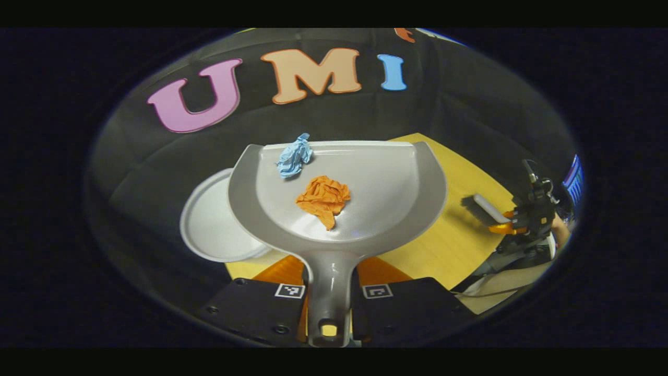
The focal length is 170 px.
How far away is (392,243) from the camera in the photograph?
0.400ft

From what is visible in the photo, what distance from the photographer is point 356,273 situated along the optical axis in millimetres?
95

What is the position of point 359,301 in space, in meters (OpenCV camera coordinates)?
(0.012, 0.059, 0.062)

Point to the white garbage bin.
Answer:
[206,225]

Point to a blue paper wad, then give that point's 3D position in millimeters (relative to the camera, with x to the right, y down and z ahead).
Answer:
(293, 160), at (-43, -37, 172)

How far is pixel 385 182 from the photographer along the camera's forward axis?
0.557 ft

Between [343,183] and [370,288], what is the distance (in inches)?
4.82

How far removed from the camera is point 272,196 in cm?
17.1

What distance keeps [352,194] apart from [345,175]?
0.024 m

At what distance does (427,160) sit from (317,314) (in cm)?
18.6

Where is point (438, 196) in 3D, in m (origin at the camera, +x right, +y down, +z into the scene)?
(0.095, 0.006, 0.130)

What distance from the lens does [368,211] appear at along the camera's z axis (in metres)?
0.160

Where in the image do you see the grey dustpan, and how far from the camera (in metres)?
[385, 188], 0.167 metres

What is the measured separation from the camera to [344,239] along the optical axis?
14.9 cm

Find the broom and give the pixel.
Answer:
(482, 207)

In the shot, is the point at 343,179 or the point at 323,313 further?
the point at 343,179

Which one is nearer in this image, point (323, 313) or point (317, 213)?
point (323, 313)

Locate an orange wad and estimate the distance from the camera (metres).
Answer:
(324,199), 0.158 metres

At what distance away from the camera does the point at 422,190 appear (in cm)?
15.5

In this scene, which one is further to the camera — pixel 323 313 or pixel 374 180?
pixel 374 180

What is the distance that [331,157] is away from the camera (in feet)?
0.607
